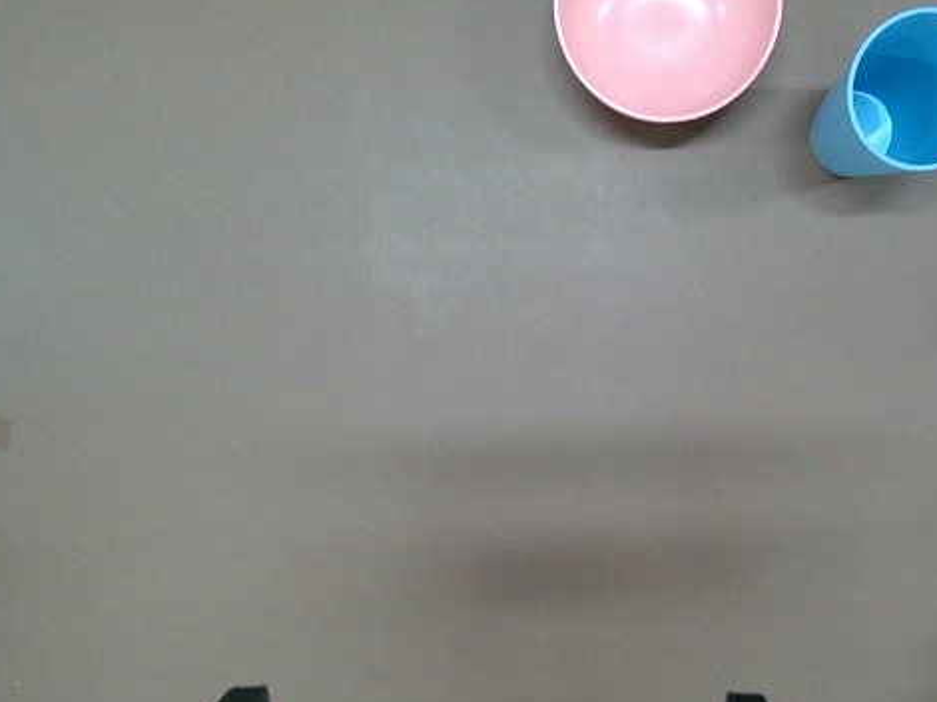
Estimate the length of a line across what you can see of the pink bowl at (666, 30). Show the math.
True size ≈ 13.0 cm
Opposite edges: (559, 33), (776, 33)
Apparent size = 776 − 559 = 217 px
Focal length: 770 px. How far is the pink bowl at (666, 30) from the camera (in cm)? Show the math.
Depth = focal length × true size / apparent size = 770 × 13.0 / 217 = 46.1 cm
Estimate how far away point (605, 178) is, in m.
0.519
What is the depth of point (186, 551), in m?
0.559
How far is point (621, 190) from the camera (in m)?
0.520
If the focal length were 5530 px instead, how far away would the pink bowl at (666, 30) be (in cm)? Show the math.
Depth = focal length × true size / apparent size = 5530 × 13.0 / 217 = 331.3 cm
